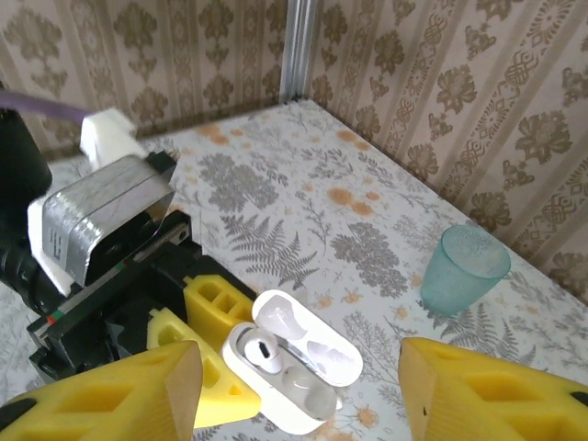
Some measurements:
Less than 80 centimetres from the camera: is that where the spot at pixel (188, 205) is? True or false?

True.

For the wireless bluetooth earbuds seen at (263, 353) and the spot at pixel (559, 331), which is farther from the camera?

The spot at pixel (559, 331).

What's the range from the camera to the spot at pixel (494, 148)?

52.6 centimetres.

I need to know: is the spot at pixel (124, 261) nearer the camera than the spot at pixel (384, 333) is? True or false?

True.

